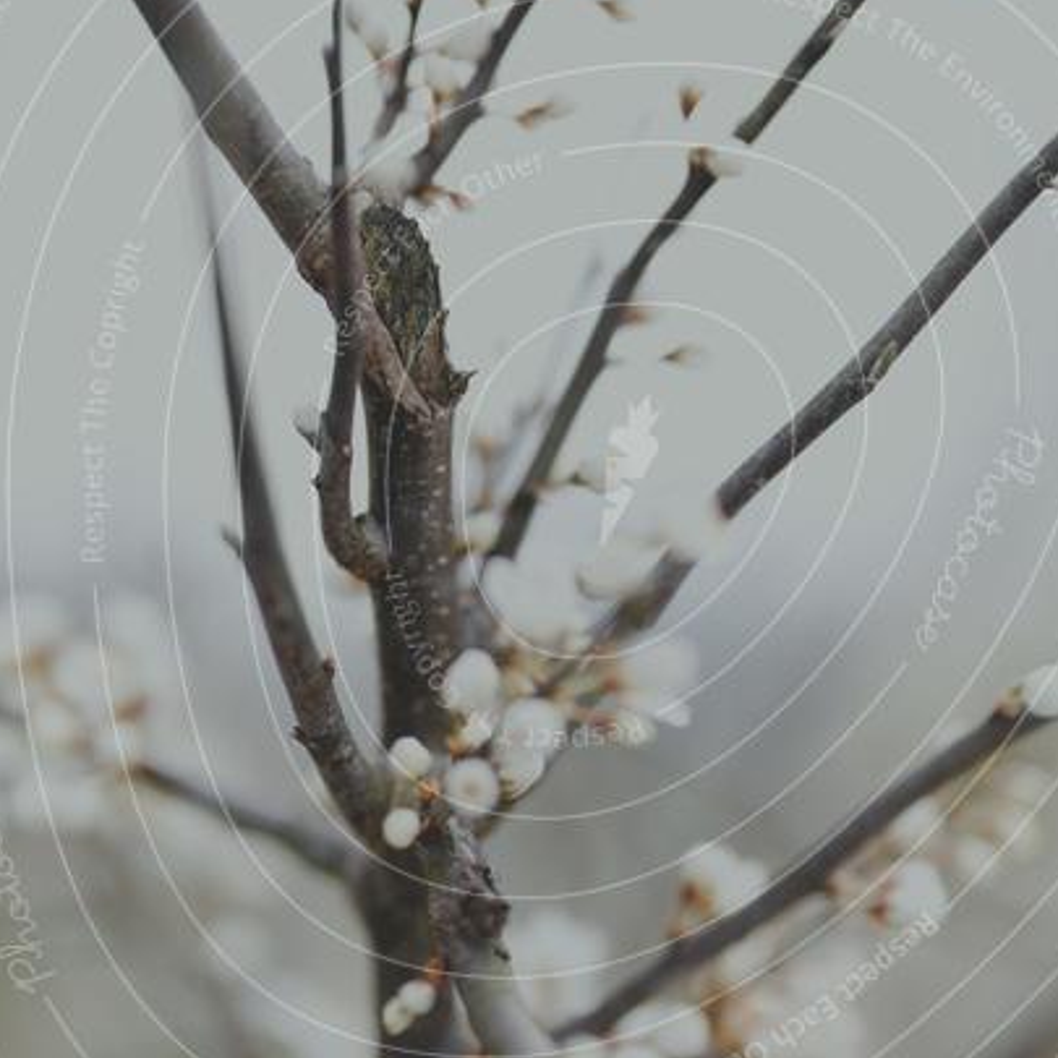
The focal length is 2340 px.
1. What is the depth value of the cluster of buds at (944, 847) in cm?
65.4 centimeters
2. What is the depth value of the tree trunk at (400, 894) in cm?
63.6 centimeters
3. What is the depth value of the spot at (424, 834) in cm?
61.7 centimeters
